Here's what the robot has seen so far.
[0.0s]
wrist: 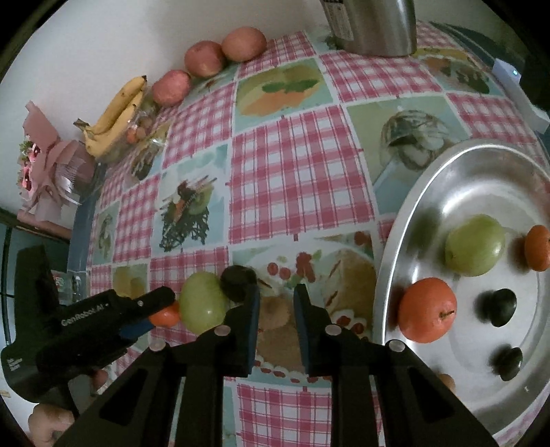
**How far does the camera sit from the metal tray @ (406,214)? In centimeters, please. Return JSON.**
{"answer_cm": 10.4}

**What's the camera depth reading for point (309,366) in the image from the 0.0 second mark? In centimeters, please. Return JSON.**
{"answer_cm": 6.8}

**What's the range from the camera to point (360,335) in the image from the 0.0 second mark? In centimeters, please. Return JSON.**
{"answer_cm": 12.7}

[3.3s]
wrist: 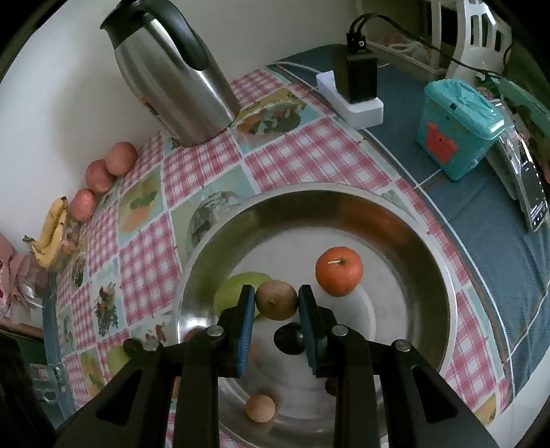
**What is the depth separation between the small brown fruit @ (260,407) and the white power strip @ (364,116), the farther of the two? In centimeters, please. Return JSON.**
{"answer_cm": 7.1}

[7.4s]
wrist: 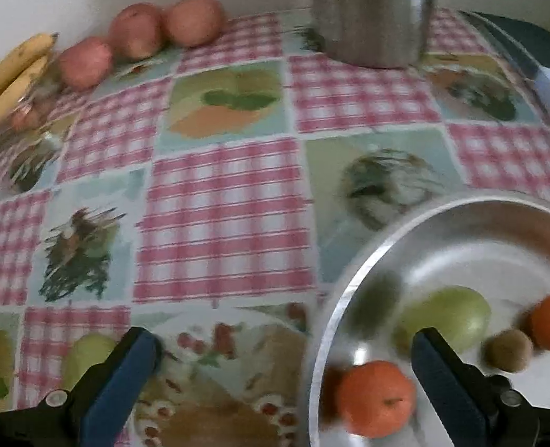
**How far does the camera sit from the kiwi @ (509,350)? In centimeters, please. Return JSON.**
{"answer_cm": 13.3}

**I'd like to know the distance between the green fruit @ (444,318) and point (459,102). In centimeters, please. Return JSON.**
{"answer_cm": 21.0}

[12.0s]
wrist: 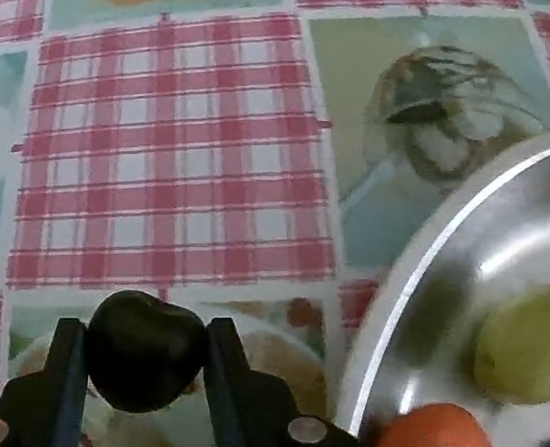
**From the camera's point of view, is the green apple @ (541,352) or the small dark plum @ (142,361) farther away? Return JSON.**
{"answer": "green apple"}

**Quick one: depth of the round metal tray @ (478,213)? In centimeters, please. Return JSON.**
{"answer_cm": 16.4}

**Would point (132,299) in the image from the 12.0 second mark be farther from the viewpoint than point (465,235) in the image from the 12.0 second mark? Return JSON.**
{"answer": false}

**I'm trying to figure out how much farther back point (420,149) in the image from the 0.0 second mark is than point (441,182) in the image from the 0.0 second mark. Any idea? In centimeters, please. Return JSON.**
{"answer_cm": 3.2}

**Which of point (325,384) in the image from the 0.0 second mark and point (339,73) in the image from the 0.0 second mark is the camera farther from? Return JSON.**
{"answer": "point (339,73) in the image from the 0.0 second mark"}

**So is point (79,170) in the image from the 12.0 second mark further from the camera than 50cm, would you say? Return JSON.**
{"answer": false}

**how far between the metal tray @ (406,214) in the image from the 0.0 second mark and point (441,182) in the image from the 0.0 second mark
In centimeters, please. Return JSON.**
{"answer_cm": 4.1}

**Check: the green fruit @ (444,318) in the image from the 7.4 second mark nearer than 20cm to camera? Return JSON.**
{"answer": true}

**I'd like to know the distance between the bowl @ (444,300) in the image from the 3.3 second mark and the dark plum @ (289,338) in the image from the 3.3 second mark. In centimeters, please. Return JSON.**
{"answer_cm": 12.2}

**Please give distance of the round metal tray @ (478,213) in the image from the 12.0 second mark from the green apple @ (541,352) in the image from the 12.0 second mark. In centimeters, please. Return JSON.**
{"answer_cm": 5.0}

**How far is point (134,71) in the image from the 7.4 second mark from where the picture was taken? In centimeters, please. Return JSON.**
{"answer_cm": 35.4}

